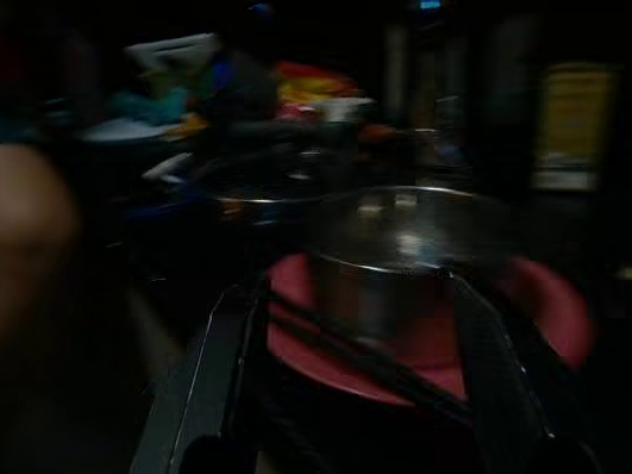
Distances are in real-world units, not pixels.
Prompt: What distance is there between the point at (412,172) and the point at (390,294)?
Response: 0.317 metres.

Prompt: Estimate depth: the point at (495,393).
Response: 0.083 metres.

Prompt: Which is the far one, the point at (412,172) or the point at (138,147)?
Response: The point at (138,147).

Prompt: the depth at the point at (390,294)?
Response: 0.255 metres.

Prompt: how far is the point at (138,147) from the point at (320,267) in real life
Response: 0.697 metres.

